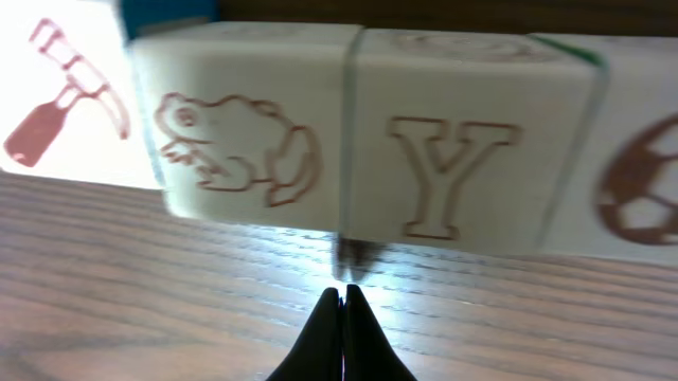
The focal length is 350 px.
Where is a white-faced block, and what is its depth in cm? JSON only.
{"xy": [241, 78], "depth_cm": 4.6}
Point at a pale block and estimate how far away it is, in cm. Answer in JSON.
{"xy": [616, 217], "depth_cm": 4.8}
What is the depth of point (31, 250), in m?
0.114
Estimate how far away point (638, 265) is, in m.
0.085
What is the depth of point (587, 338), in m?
0.099
